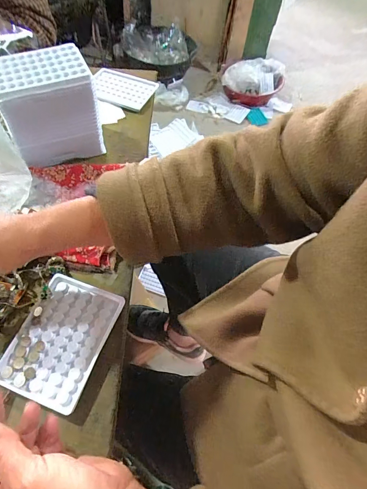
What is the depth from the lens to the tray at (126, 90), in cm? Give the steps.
Edge pixels: (93, 75), (154, 95)
Physical size across the line of sight ≈ 12.6 cm
Size in pixels = √((154 − 93)² + (95 − 75)²) = 64 px
Focal length ≈ 300 px
Depth = focal length × physical size / size in pixels = 300 × 12.6 / 64 = 59.1 cm
